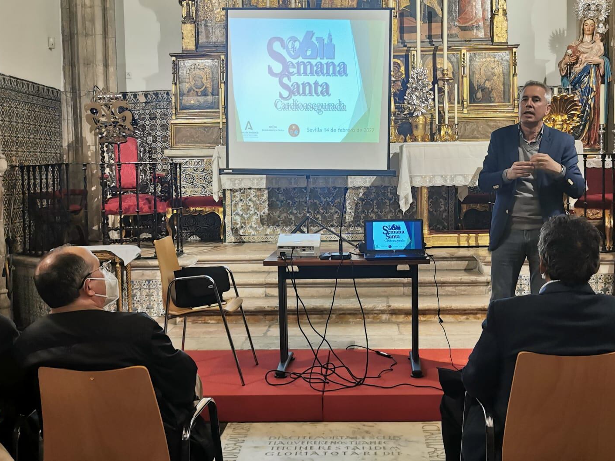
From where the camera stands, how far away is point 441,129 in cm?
660

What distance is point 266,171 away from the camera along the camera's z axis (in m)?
5.23

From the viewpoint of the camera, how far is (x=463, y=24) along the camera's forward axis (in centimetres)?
742

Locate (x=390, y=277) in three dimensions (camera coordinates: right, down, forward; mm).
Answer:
(499, 283, 3801)

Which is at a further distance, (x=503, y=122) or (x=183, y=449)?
(x=503, y=122)

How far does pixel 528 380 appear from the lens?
168cm

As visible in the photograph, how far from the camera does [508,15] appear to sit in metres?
7.94

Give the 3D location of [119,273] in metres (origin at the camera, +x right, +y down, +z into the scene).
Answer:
(-1.52, 0.35, 5.27)

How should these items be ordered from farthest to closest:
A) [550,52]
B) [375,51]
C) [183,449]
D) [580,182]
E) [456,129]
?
[550,52] → [456,129] → [375,51] → [580,182] → [183,449]

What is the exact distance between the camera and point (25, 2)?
6.87 meters

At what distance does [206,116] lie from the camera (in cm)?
776

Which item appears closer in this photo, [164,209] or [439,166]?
[439,166]

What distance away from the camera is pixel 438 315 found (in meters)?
5.06

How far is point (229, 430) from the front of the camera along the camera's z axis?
331cm

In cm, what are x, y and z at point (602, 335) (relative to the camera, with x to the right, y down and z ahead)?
(81, 29, 171)

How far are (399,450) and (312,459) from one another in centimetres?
42

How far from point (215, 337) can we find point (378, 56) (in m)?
2.57

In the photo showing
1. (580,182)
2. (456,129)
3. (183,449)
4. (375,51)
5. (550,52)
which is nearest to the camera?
(183,449)

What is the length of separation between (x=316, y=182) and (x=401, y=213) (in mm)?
1069

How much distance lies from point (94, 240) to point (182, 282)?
4130 millimetres

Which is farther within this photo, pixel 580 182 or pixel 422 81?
pixel 422 81

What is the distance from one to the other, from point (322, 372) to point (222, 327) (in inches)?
68.6

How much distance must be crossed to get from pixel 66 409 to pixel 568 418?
4.69 feet
